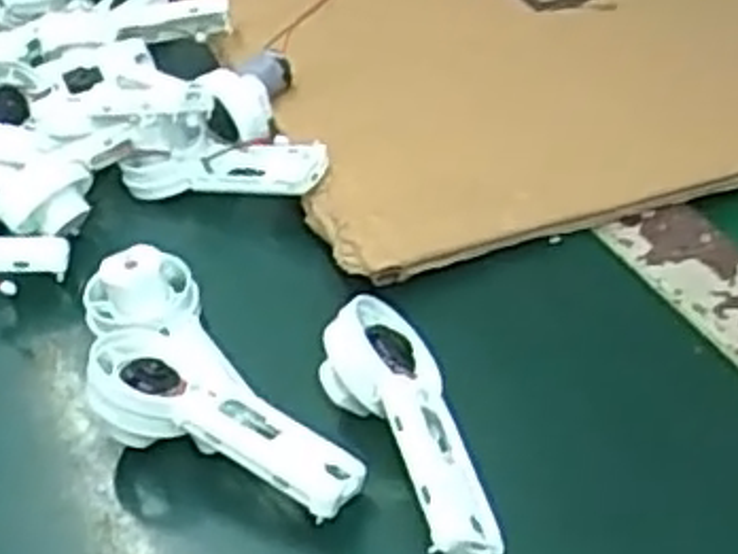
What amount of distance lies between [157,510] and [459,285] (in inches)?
5.40

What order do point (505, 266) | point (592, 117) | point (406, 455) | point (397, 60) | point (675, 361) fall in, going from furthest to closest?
point (397, 60) → point (592, 117) → point (505, 266) → point (675, 361) → point (406, 455)

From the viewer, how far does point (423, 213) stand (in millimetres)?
445

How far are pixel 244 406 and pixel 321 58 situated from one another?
0.231m

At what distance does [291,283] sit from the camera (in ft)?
1.522

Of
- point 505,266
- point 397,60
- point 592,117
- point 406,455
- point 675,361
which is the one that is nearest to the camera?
point 406,455

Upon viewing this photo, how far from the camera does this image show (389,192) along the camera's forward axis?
45.5 centimetres

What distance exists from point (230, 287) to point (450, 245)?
9.7cm

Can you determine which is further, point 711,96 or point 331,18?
point 331,18

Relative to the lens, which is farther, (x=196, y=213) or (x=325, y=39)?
(x=325, y=39)

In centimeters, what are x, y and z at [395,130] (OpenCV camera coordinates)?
(1.1, -6.1, 48.8)

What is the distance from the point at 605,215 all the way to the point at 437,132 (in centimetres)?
7.9

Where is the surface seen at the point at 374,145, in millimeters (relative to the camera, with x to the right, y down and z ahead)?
(2, -53, 478)

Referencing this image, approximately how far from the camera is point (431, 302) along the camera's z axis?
424mm

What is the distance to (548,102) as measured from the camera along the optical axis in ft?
1.641

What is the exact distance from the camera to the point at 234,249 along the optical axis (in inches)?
19.00

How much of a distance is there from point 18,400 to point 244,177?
130 millimetres

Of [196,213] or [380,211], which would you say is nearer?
[380,211]

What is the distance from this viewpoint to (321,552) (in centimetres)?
35.4

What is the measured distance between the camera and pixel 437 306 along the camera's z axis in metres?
0.422

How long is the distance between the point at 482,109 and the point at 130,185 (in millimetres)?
153

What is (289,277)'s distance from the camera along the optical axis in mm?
466

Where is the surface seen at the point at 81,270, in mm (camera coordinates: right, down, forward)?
(-112, -2, 457)
